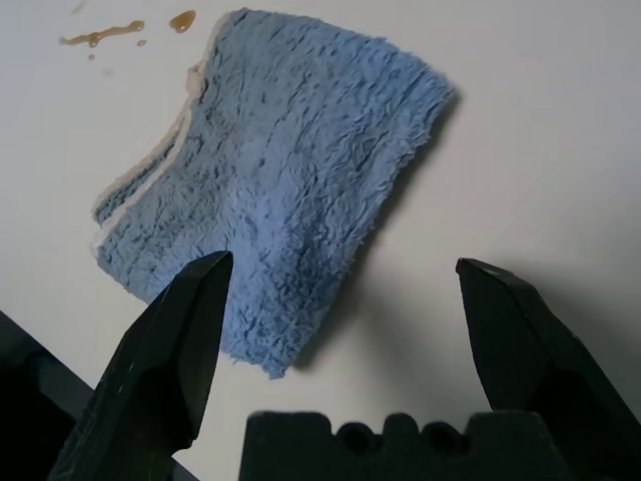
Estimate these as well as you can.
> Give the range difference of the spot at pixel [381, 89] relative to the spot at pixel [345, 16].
-4.1 cm.
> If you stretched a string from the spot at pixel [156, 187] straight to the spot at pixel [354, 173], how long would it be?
9.2 cm.
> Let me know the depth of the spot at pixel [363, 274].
15.7 cm.
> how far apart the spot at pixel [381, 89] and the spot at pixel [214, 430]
15.4 cm.
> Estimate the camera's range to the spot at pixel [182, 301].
8.8 cm.
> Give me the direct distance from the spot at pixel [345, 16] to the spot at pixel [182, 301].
16.2 cm.
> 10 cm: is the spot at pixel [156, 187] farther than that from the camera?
Yes.
